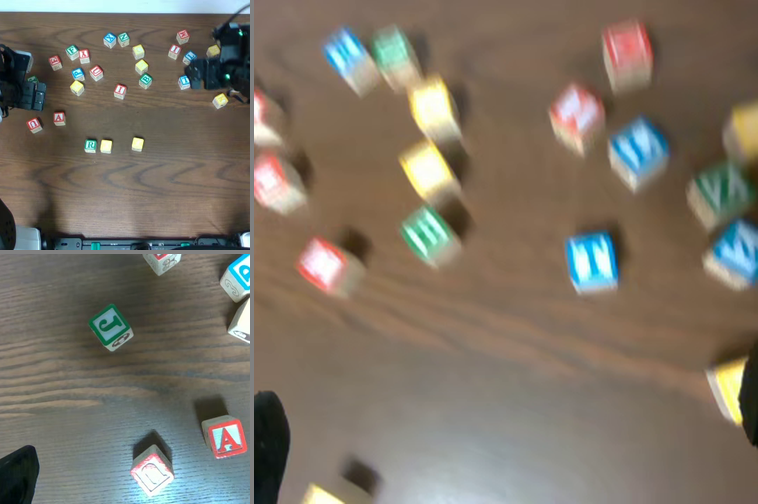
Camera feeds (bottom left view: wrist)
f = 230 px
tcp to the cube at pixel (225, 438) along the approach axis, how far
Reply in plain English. The cube at pixel (225, 438): 8.5 cm.
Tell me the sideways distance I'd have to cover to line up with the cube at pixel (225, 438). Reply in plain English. Around 7.2 cm to the right.
